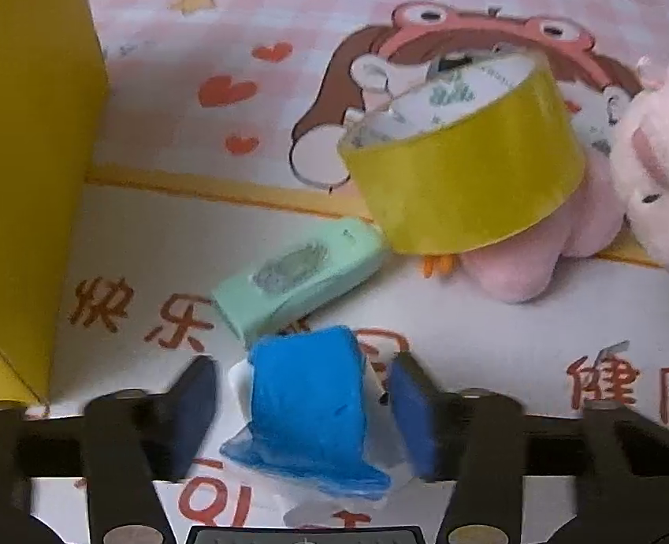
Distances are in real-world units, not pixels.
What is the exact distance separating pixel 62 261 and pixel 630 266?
0.810 feet

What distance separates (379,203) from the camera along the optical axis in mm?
212

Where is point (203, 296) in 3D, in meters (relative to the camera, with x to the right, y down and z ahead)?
(-0.052, 0.010, 0.231)

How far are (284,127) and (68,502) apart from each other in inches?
8.14

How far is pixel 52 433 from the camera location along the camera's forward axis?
0.087 metres

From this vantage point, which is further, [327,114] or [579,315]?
[327,114]

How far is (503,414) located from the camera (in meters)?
0.095

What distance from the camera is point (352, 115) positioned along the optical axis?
302mm

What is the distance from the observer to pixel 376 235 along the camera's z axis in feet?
0.740

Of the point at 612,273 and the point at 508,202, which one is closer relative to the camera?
the point at 508,202

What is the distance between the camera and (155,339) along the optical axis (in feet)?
0.714

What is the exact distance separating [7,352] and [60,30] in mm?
157

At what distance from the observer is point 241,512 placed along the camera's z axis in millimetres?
177

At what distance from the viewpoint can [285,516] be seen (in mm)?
160

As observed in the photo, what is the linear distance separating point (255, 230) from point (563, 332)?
0.442ft

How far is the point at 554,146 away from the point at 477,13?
0.239 metres

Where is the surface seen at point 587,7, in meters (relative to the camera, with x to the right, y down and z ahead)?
(0.198, -0.199, 0.391)

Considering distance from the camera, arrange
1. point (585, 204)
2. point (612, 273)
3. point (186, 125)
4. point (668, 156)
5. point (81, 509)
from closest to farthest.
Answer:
point (668, 156) → point (81, 509) → point (585, 204) → point (612, 273) → point (186, 125)

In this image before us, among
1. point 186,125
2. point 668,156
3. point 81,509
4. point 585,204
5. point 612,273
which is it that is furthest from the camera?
point 186,125

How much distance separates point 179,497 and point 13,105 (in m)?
0.151

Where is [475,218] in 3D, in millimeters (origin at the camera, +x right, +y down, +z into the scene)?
(47, -17, 191)

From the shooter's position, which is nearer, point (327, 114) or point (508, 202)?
point (508, 202)

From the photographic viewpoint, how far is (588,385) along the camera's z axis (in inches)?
7.99
